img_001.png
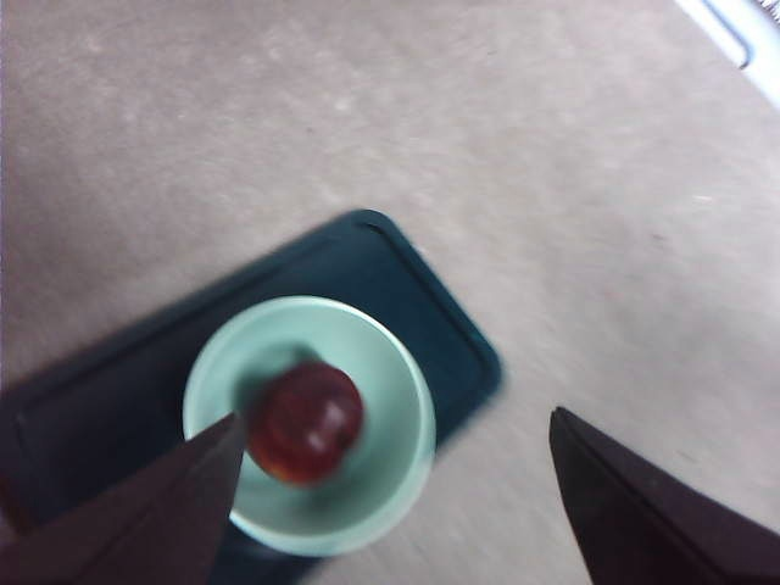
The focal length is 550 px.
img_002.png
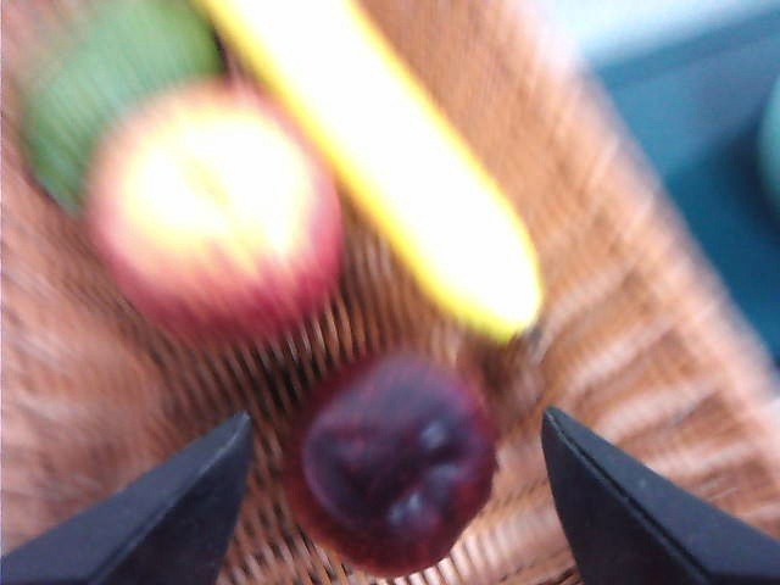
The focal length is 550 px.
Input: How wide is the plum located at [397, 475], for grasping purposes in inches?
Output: 2.0
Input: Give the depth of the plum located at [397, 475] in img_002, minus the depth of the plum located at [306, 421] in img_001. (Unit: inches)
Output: -5.9
